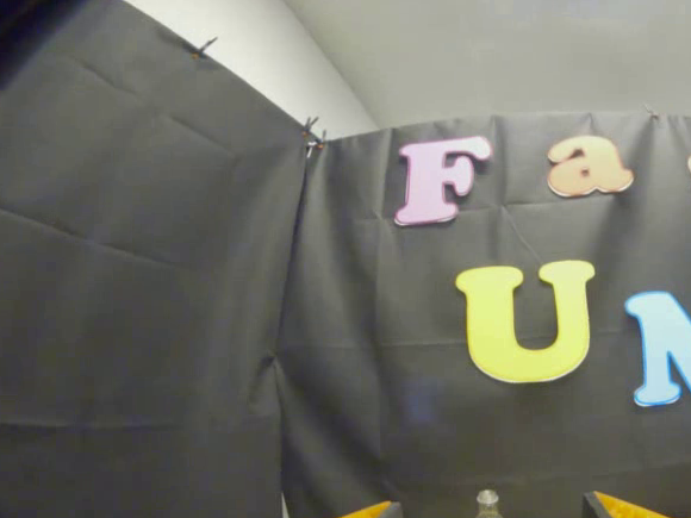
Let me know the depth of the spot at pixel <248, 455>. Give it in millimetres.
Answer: Close to 912 millimetres.
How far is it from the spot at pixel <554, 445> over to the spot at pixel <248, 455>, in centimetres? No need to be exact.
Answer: It's about 81 centimetres.
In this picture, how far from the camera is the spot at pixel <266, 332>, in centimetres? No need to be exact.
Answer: About 113 centimetres.
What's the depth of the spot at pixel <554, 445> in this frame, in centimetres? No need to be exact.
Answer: 68 centimetres from the camera.
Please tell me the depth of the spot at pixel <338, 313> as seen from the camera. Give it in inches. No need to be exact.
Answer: 43 inches or so.
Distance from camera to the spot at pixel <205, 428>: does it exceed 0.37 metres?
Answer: Yes
